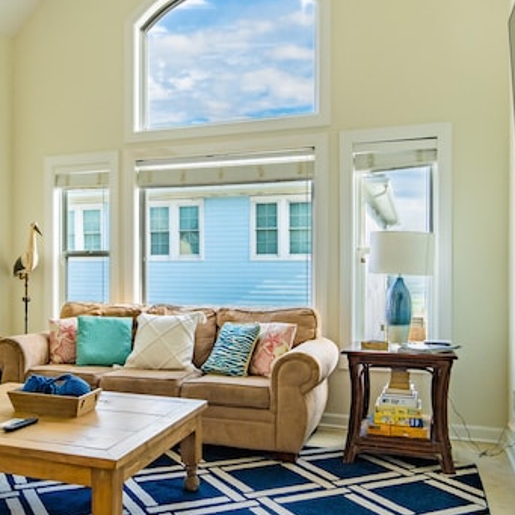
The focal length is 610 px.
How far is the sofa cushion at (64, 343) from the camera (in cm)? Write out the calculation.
Edges: (62, 318), (62, 364)
Physical span ≈ 33.6 cm
Span in pixels = 364 - 318 = 46 px
Distance = focal length · physical span / span in pixels = 610 · 33.6 / 46 = 445.6 cm
